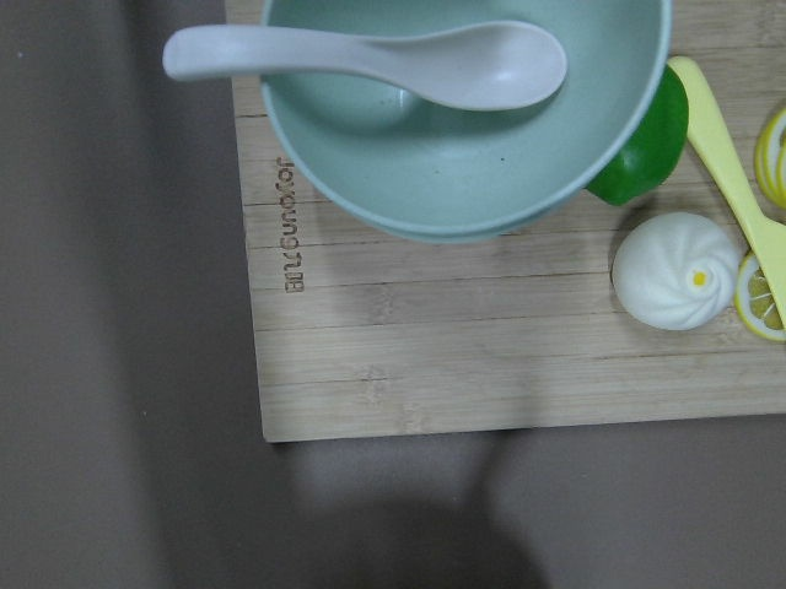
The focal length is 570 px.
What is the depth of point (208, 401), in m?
0.32
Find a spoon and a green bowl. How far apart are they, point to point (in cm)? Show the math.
Spoon: pixel (500, 64), depth ≈ 22.7 cm
Green bowl: pixel (430, 172), depth ≈ 23.7 cm
Offset in the image plane ≈ 4.9 cm
Depth offset = 23.7 - 22.7 = 1.0 cm
Total distance = √(offset in the image plane² + depth offset²) = √(4.9² + 1.0²) = 5.0 cm
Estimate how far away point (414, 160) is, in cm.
23.9
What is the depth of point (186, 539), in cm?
33.4
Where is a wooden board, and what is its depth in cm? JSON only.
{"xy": [399, 336], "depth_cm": 30.8}
